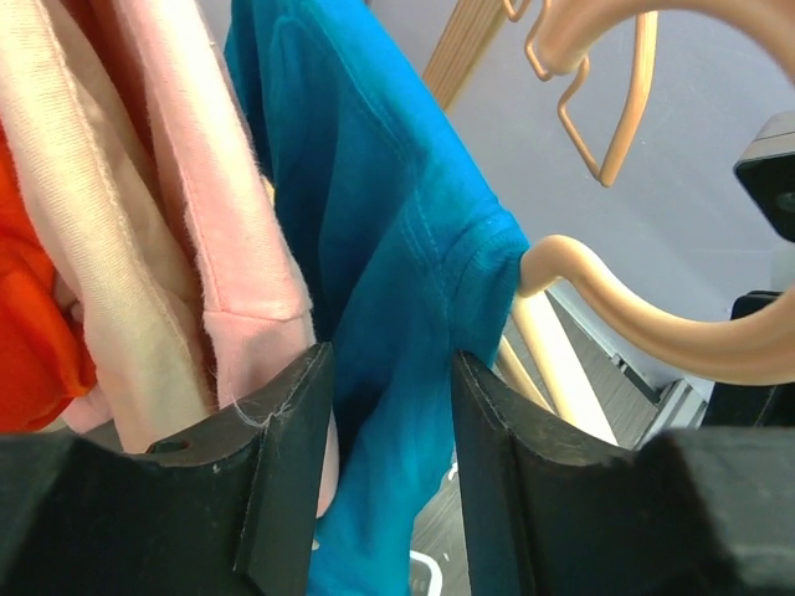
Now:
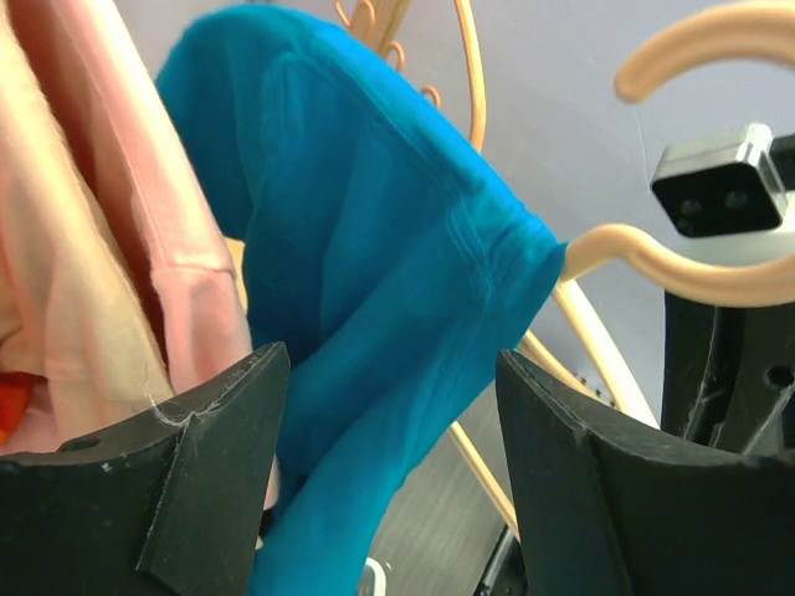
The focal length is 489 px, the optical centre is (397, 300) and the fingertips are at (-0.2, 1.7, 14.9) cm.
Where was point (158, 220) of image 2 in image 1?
[213, 251]
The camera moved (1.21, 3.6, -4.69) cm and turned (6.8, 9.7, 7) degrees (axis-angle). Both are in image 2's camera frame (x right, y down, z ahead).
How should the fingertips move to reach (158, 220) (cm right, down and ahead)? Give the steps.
Match in image 1: (213, 251)
Lens distortion: small
Without the rotation = (213, 251) rotated by (-6.8, -9.7, -7) degrees = (110, 338)
Disparity in y = 338 - 220 = 118 px
Pixels from centre = 338 - 300 = 38 px
Depth = (focal length · move down - pixels from centre · move ahead) / disparity = (489 · 3.6 - 38 · (-4.69)) / 118 = (1760.4 - (-178.22)) / 118 = 1938.62 / 118 = 16.4 cm
Right of the camera = (x - centre x) · depth / focal length = (158 - 397) · 16.4 / 489 = -8.0 cm
Down from the camera = (y - centre y) · depth / focal length = (220 - 300) · 16.4 / 489 = -2.7 cm
From the fingertips = (right, down, depth) - fingertips = (-8.0, -2.7, 16.4) - (-0.2, 1.7, 14.9) = (-7.8, -4.4, 1.5) cm
Is that point where the fingertips would close? no
